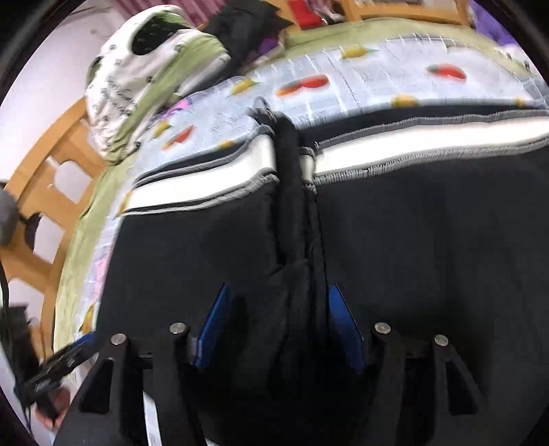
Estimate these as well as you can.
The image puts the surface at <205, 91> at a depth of 0.443m.
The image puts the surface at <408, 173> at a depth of 0.125m.
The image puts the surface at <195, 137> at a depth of 0.320m.
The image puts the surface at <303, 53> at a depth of 0.407m.
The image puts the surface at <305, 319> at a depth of 0.107m.
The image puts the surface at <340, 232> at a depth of 0.129m.
